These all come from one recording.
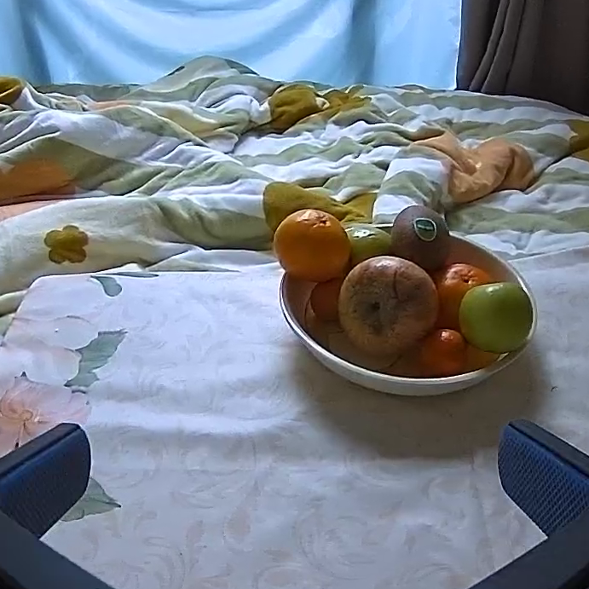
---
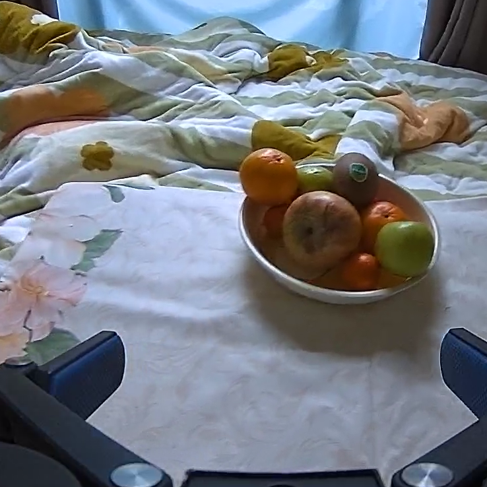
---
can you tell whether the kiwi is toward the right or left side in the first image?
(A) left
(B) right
B
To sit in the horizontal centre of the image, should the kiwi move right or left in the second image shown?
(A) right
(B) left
B
